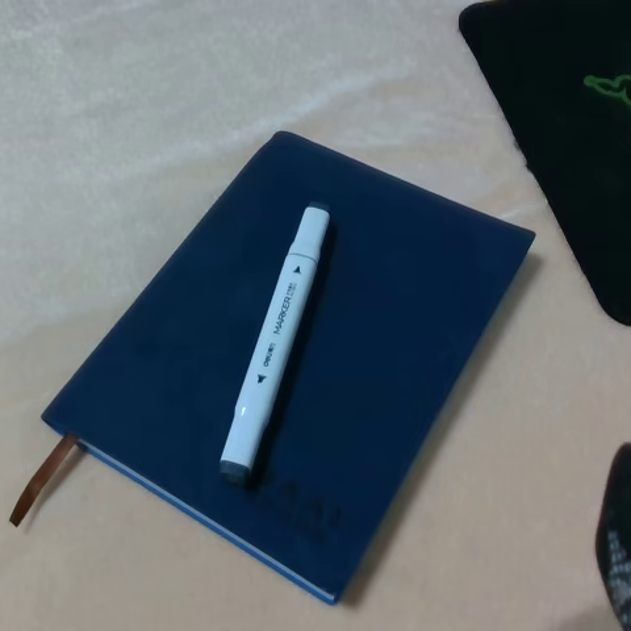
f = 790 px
(1) How far do I need to slide sideways to line up with the pen?
Solution: right 16 millimeters
(2) How far away along the pointing direction is the pen from the gripper fingertips?
Solution: 226 millimeters
